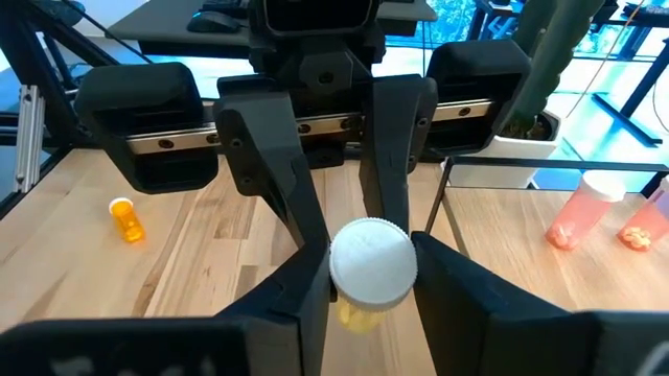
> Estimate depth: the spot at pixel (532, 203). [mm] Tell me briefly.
Somewhere near 304mm.
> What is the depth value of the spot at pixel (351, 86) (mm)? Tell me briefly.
Depth: 157mm.
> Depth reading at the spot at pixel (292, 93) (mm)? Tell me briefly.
156mm.
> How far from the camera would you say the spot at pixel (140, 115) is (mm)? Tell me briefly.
About 147mm.
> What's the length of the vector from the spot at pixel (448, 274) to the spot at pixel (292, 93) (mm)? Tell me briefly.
Just about 113mm.
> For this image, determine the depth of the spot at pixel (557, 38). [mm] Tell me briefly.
Looks like 338mm.
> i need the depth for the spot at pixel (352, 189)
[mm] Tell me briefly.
Roughly 522mm from the viewpoint.
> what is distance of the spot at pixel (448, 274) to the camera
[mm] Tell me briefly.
Close to 75mm.
